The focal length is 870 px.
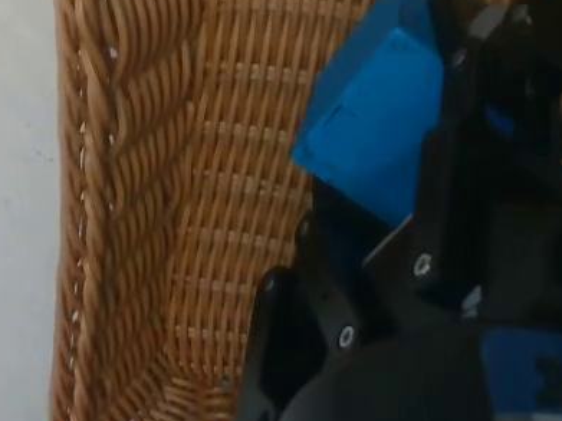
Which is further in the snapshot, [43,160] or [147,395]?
[147,395]

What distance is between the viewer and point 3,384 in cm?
40.9

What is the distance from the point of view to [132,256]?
318mm

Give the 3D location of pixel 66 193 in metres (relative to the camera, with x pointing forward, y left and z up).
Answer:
(0.274, 0.067, 0.005)

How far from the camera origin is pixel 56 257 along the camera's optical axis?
0.366 m

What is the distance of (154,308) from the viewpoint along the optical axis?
357mm

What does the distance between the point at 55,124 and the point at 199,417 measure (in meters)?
0.139

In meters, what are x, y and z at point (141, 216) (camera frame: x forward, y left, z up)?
(0.306, 0.049, -0.002)

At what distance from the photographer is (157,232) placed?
1.073 ft

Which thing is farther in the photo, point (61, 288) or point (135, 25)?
point (61, 288)

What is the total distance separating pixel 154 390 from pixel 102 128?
0.152m

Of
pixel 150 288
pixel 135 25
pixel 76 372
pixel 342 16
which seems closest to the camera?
pixel 135 25

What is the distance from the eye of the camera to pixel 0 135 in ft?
1.094

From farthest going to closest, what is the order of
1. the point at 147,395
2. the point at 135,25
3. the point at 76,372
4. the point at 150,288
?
the point at 147,395 > the point at 150,288 > the point at 76,372 > the point at 135,25

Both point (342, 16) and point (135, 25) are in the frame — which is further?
point (342, 16)

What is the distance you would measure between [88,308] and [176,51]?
92mm

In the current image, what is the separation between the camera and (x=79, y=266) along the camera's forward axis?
11.46 inches

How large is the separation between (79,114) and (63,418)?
130 mm

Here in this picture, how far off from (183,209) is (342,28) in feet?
0.314

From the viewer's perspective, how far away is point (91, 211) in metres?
0.278

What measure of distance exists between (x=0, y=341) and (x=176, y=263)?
101 mm

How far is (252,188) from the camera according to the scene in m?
0.324

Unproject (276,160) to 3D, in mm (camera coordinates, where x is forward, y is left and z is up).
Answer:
(317, 2, 18)
